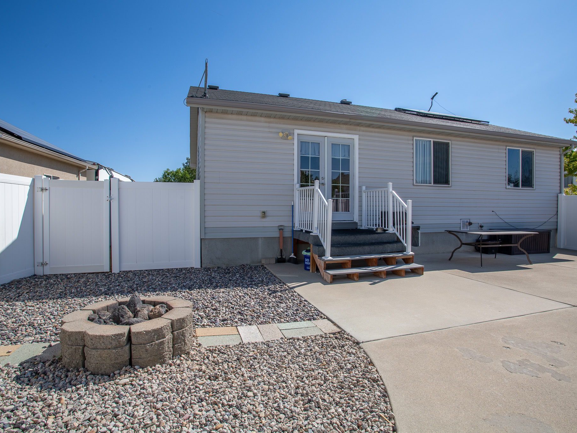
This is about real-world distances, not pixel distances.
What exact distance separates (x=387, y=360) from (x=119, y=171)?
74.1 feet

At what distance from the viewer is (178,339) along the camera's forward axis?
7.46ft

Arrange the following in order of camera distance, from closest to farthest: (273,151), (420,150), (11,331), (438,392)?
1. (438,392)
2. (11,331)
3. (273,151)
4. (420,150)

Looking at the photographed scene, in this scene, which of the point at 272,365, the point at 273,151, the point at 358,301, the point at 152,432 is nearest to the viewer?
the point at 152,432

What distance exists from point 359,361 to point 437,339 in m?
0.82

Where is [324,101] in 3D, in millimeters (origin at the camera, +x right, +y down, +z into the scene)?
(1056, -3372, 8876)

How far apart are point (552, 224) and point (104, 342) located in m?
10.9

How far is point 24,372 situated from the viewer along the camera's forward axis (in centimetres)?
207

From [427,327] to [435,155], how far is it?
225 inches

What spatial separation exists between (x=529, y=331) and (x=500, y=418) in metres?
1.54

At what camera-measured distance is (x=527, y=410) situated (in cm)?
162

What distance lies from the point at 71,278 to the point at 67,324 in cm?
334

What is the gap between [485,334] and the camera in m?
2.65

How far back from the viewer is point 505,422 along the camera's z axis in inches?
60.3

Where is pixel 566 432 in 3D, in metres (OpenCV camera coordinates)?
(1.37, 1.07, 1.45)

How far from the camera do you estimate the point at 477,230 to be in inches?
301

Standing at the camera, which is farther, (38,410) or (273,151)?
(273,151)

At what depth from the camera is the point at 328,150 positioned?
6.51 metres

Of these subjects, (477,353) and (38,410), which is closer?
(38,410)

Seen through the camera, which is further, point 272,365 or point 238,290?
point 238,290

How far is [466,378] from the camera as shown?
6.38ft

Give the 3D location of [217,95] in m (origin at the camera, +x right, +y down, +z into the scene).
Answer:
(-1.70, -2.90, 7.29)

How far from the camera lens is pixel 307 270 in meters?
5.53
